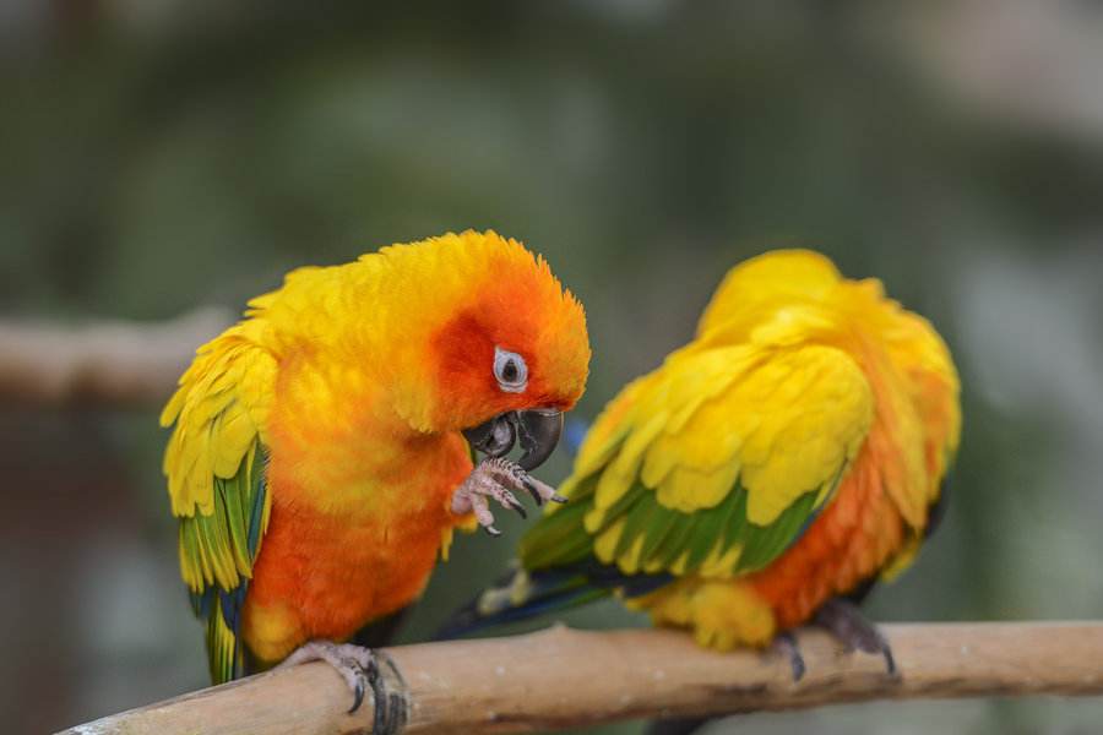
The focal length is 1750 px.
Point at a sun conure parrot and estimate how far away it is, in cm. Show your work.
Location: (755, 467)
Edge pixels: (443, 632), (939, 338)
Apparent size = √((939 - 443)² + (632 - 338)²) = 577 px
Actual size ≈ 20.0 cm
Distance from the camera = focal length × actual size / apparent size = 1750 × 20.0 / 577 = 60.7 cm
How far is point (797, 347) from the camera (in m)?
0.596
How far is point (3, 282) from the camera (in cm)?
72.9
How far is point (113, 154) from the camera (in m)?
0.759
